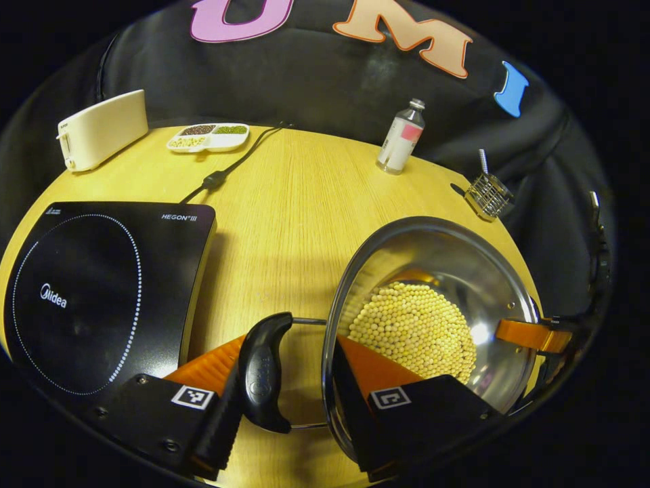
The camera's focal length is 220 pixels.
I need to know: is the spot at (189, 137) over 8 in from the camera? Return a boolean. -> True
Let me know the depth of the spot at (388, 253). Report lengths in inches. Reply in plain English. -> I'd estimate 6.9 in.
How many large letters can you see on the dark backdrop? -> There are three large letters on the dark backdrop.
Which object, the small pale beads @ (412, 329) or the wooden table @ (279, 203), has more distance to the camera? Reply in plain English. -> That would be the wooden table.
What's the distance between the small pale beads @ (412, 329) and the wooden table @ (279, 203) (inches)? Reply in plain English. -> Best guess: 8.7 in.
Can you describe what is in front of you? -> A light wooden table holds a black Midea cooktop on the left and a shiny metal pot of small round yellowish pieces on the right, with your gripper at the pot's handle. Toward the back are a cream-white appliance, a divided white dish with small pieces of food, a bottle with a pink and white look, and a small metal mesh holder. Behind the table hangs a dark cloth with large colorful letters.
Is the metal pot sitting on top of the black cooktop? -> No, the metal pot is to the right of the cooktop, not on it.
